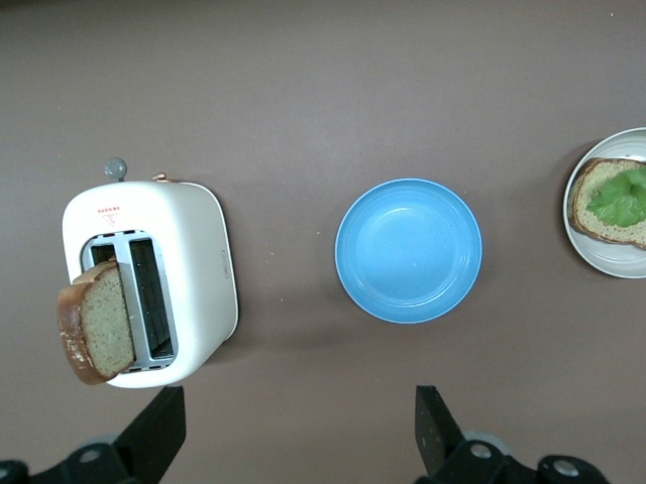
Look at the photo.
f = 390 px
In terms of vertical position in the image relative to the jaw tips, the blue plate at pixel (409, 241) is further up.
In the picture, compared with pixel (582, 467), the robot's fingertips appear higher.
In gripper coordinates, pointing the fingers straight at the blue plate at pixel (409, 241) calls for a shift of 12.5 centimetres right and 3.5 centimetres up.
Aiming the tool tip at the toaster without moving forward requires 15.7 centimetres left and 6.1 centimetres up.
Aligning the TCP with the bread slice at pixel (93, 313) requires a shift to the left.
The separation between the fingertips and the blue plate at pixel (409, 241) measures 40.7 centimetres.
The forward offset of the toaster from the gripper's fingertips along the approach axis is 24.1 centimetres.
